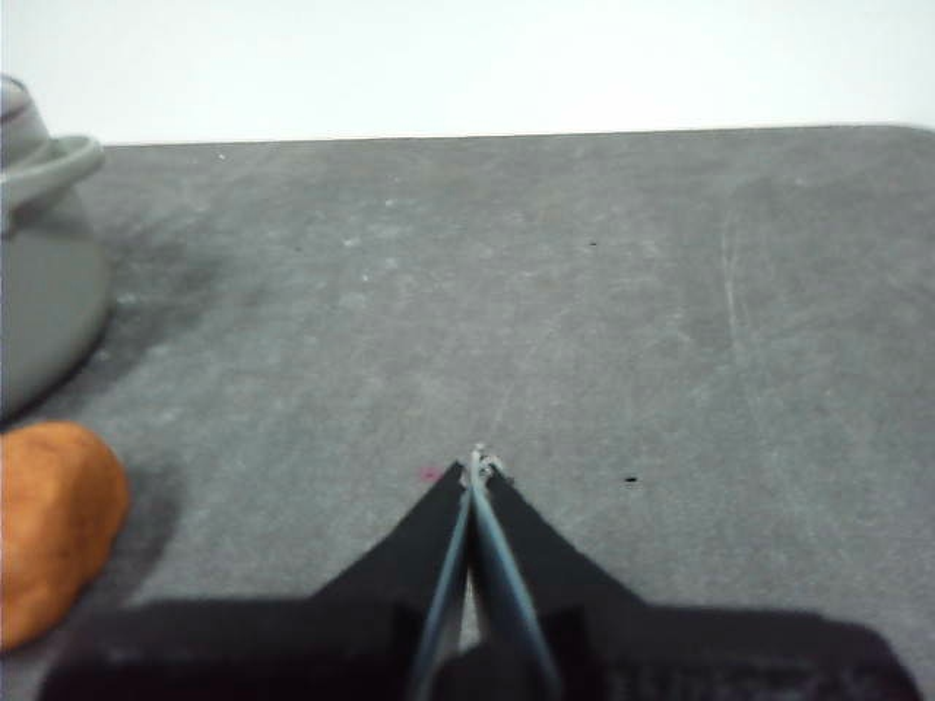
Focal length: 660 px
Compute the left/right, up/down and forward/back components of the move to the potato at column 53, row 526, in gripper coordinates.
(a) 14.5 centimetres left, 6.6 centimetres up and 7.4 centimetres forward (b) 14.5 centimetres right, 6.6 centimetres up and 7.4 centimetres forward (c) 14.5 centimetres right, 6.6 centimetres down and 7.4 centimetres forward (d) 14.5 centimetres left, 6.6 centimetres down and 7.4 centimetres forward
d
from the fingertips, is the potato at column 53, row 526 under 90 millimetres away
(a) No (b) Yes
a
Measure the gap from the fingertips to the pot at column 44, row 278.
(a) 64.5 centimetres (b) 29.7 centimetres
b
